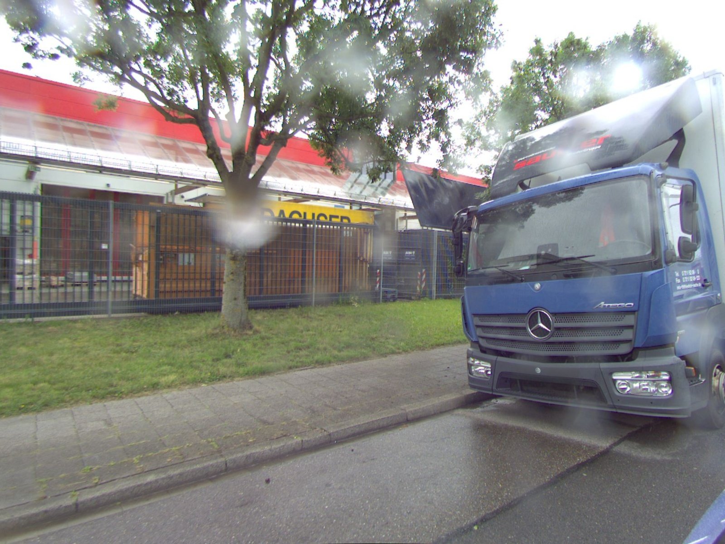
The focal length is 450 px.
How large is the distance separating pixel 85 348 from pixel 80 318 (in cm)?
256

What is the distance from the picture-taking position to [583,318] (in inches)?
160

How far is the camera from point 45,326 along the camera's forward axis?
859 cm

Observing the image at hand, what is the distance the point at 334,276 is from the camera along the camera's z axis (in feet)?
46.1

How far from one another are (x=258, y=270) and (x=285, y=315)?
6.77ft

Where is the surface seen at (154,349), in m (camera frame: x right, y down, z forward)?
(-3.29, 1.17, 7.25)

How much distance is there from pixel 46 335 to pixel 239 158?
171 inches

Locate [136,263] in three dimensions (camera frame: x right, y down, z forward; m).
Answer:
(-5.79, -0.21, 11.73)

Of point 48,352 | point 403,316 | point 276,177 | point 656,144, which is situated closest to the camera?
point 656,144

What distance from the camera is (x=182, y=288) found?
1161 centimetres

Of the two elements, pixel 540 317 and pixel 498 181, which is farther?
pixel 498 181

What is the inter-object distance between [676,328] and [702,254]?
47.0 inches

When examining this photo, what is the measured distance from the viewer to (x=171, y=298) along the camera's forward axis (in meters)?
10.7

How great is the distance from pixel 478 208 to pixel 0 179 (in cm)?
2251

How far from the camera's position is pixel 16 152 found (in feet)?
55.0

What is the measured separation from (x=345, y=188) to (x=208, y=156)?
75.3ft

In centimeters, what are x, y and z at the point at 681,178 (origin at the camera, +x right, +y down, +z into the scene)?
(346, -97, 476)

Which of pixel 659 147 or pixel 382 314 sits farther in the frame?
pixel 382 314

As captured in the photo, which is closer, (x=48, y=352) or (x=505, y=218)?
(x=505, y=218)

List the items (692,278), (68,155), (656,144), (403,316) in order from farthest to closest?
(68,155) > (403,316) > (656,144) > (692,278)

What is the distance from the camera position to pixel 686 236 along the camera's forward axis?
13.1 ft

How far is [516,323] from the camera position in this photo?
4642mm

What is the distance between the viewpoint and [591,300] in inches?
159
